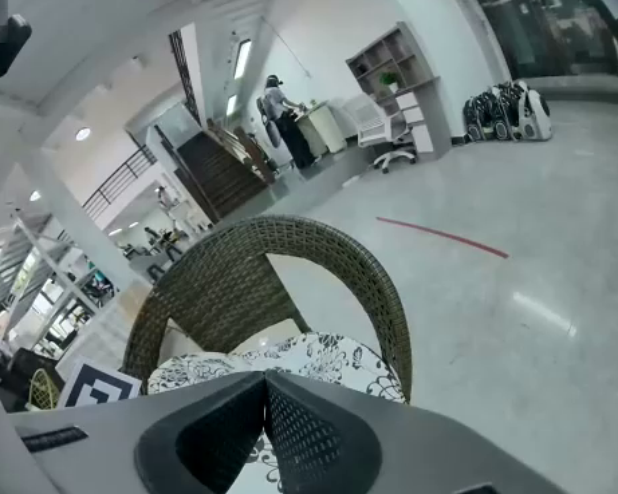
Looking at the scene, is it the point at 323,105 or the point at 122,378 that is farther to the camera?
the point at 323,105

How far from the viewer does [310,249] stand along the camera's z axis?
13.75 inches

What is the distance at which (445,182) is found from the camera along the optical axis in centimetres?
141.2

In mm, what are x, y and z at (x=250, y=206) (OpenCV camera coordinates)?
(-901, -642, 3050)

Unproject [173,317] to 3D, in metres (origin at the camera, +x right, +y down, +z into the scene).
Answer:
(-0.306, 0.161, 0.377)

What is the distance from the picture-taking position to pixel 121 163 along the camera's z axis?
4899 millimetres

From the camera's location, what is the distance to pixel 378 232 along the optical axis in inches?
52.56

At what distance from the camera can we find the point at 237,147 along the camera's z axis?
443.7 centimetres

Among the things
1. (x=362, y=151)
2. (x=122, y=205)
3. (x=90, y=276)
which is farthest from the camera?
(x=122, y=205)

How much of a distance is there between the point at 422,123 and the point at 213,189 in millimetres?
4261

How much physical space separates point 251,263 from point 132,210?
7964 millimetres

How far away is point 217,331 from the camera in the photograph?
0.415m

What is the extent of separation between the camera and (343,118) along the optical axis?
2883 mm

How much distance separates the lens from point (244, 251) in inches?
16.04

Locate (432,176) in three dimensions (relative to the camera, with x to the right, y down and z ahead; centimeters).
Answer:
(103.2, -59.5, 159.4)

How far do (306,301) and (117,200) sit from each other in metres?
7.898

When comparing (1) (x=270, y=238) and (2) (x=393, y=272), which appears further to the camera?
(2) (x=393, y=272)

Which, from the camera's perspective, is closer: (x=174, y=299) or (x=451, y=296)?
(x=174, y=299)

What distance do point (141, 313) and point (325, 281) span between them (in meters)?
0.975

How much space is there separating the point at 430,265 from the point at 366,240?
48.1 cm

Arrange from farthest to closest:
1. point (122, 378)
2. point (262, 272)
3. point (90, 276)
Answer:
point (90, 276)
point (262, 272)
point (122, 378)

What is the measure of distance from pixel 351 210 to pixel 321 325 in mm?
1157

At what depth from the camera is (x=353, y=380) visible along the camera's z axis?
28.7 cm
